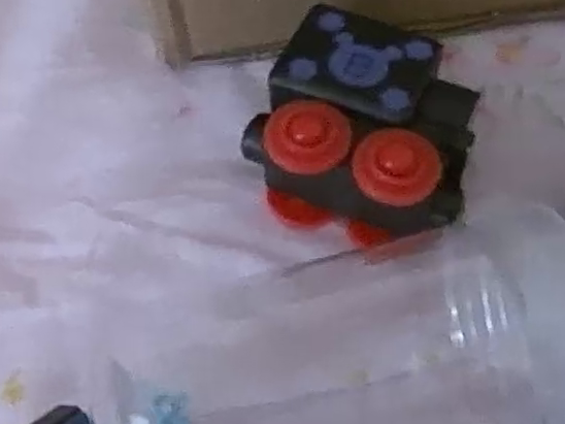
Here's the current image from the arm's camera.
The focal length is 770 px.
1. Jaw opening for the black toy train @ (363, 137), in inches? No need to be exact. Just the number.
2
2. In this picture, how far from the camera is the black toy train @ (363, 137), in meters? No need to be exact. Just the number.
0.17
